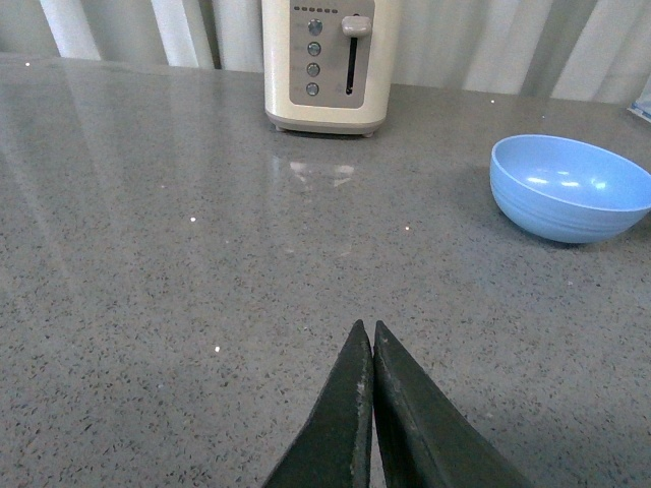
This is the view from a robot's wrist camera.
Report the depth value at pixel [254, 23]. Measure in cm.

66.4

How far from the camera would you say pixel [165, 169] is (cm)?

44.6

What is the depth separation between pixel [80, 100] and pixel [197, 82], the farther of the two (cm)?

9.0

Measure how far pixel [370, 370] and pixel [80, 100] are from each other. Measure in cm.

68.4

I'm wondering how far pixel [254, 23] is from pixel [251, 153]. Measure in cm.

31.4

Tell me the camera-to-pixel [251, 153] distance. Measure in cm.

48.5

